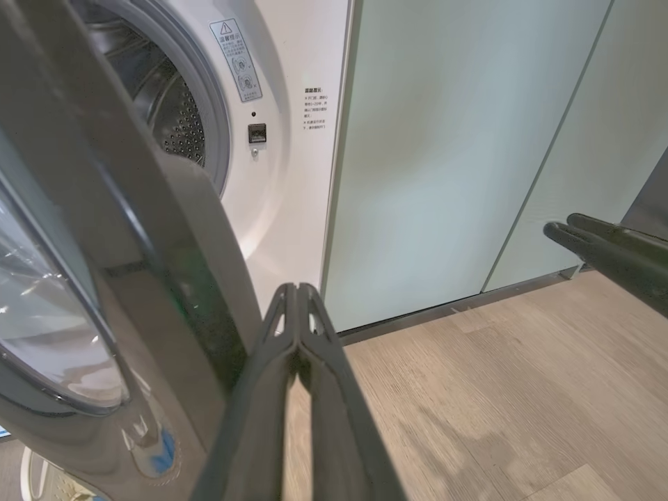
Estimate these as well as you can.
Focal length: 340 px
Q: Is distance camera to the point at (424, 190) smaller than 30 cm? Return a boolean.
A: False
